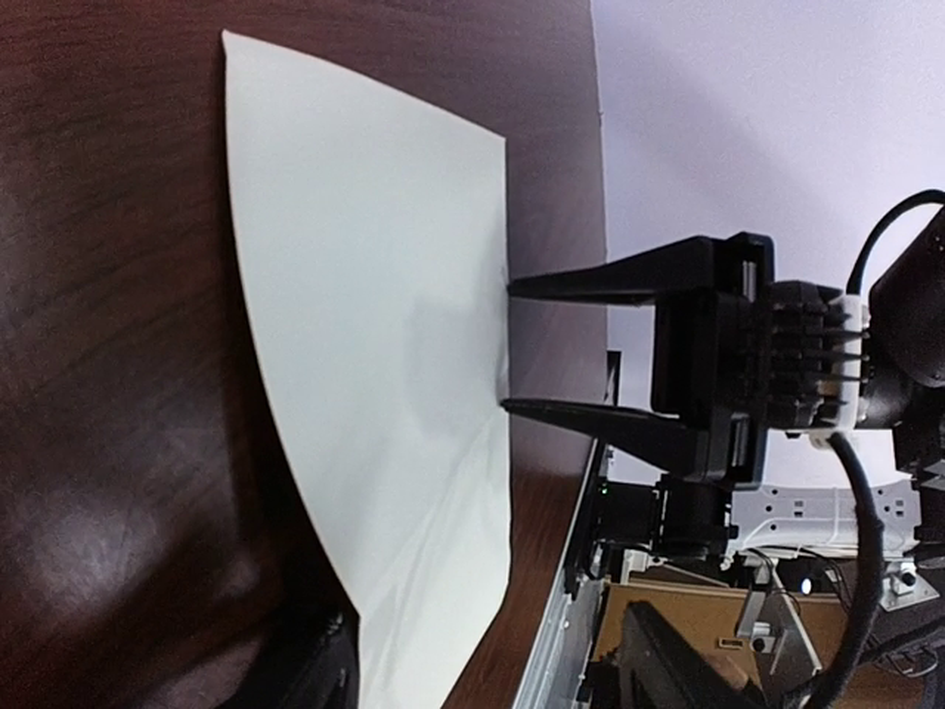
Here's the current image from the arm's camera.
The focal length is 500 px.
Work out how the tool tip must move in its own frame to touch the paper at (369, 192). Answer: 27 millimeters to the left, 79 millimeters up, 48 millimeters forward
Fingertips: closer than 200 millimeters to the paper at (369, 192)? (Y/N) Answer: Y
